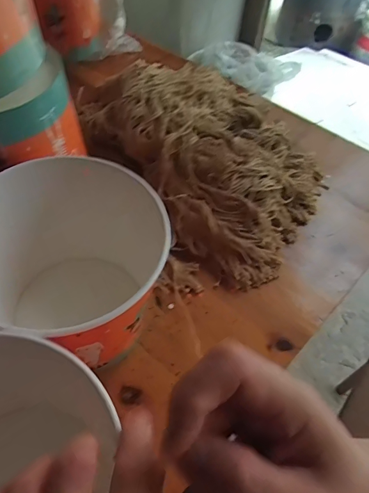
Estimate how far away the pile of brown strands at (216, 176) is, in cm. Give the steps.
Edges: (139, 59), (255, 287)
Actual size ≈ 32.9 cm
Size in pixels = √((255 - 139)² + (287 - 59)²) = 256 px
Focal length ≈ 390 px
Distance from the camera = focal length · actual size / size in pixels = 390 · 32.9 / 256 = 50.1 cm
